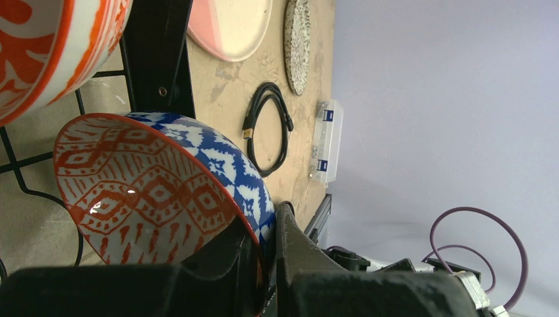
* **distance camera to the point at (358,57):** 826 millimetres
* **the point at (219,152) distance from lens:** 104 millimetres
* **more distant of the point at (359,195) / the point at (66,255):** the point at (359,195)
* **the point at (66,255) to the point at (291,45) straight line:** 389 millimetres
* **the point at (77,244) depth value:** 180 millimetres
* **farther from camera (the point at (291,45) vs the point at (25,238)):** the point at (291,45)
